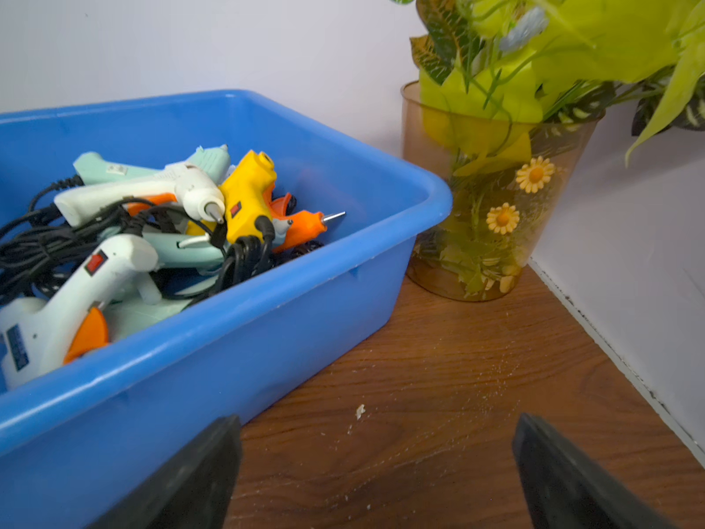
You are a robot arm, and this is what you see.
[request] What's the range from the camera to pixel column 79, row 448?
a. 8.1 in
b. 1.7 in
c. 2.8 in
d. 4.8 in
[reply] d
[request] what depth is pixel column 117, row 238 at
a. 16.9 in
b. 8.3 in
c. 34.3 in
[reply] b
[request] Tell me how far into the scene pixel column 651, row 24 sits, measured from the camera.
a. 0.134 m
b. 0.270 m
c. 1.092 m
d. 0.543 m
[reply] a
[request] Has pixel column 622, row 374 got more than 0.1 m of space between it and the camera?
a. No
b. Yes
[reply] b
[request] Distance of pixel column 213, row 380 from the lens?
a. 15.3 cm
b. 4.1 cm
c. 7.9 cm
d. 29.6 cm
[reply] a
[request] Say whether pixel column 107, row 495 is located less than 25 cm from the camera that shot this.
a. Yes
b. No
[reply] a
